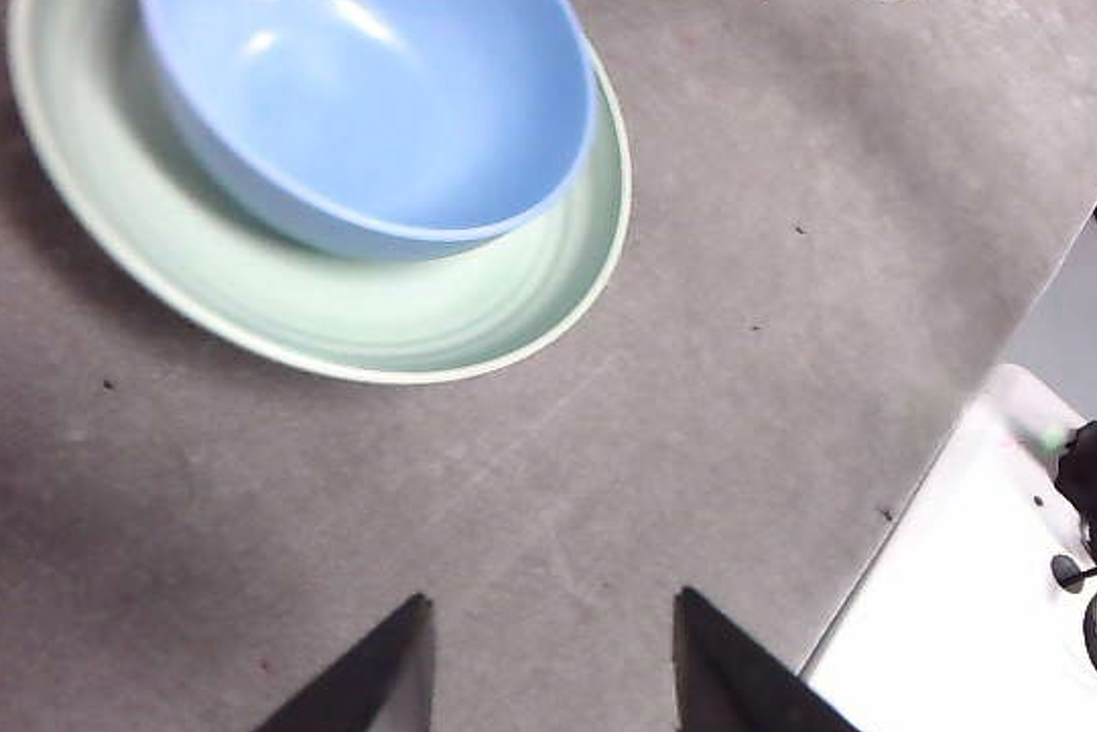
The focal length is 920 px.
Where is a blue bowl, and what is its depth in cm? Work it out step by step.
Pixel: (376, 76)
Opposite edges: (161, 84), (592, 84)
Apparent span = 592 - 161 = 431 px
Physical span: about 16.0 cm
Distance = focal length * physical span / apparent span = 920 * 16.0 / 431 = 34.2 cm
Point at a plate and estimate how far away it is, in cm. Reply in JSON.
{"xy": [458, 316], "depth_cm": 37.1}
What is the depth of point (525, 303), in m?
0.381
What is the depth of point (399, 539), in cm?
33.1
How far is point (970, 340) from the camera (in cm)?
51.0
